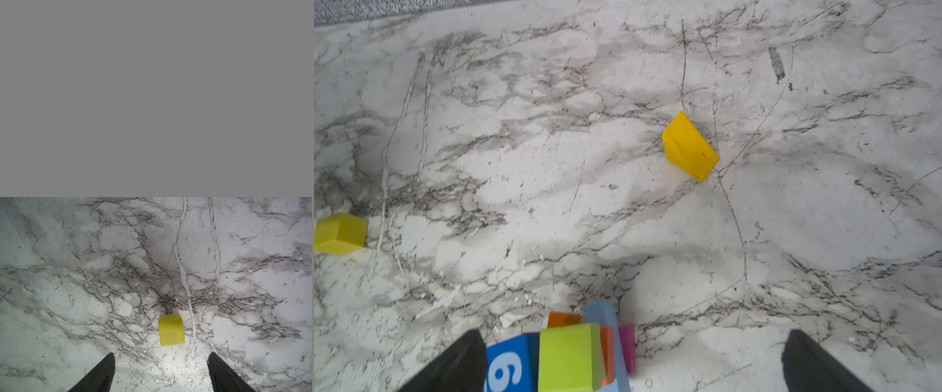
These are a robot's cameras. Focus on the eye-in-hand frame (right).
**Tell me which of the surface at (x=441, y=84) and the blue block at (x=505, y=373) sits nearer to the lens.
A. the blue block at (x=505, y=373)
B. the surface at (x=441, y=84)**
A

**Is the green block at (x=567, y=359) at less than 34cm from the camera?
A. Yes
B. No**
A

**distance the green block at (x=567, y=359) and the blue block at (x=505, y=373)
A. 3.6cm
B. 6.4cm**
A

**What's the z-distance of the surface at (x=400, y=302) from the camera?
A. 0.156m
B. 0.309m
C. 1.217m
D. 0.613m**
B

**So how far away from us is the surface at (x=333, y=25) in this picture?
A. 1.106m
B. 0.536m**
B

